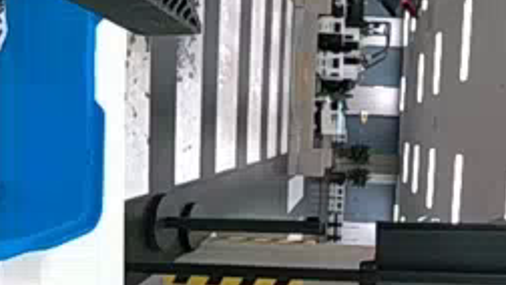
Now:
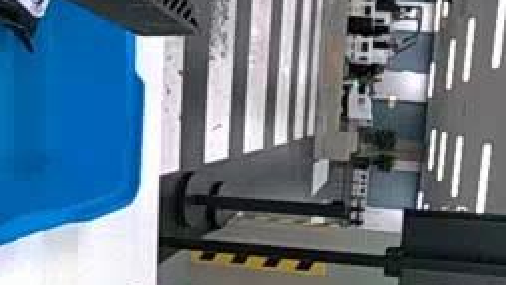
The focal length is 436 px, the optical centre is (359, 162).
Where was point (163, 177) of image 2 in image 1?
[130, 202]
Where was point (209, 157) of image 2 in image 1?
[180, 179]
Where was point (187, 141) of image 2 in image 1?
[157, 164]
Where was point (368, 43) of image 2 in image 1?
[338, 59]
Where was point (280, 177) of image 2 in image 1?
[254, 196]
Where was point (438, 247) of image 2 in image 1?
[412, 259]
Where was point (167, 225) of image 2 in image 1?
[137, 250]
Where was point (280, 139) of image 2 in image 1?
[252, 158]
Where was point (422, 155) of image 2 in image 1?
[397, 168]
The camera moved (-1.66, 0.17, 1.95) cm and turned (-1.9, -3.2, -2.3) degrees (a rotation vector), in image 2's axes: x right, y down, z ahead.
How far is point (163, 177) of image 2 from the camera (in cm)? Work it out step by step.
Same point in image 1: (130, 202)
Lens distortion: small
Without the rotation = (130, 202) rotated by (1.9, 3.2, 2.3) degrees = (160, 178)
Shift in x = 160 - 163 = -3 px, too small to triangulate
Depth: about 214.2 cm
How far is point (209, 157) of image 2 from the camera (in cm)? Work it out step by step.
Same point in image 1: (180, 179)
Lens distortion: small
Without the rotation = (180, 179) rotated by (1.9, 3.2, 2.3) degrees = (208, 158)
Shift in x = 208 - 209 = -1 px, too small to triangulate
Depth: about 268.5 cm
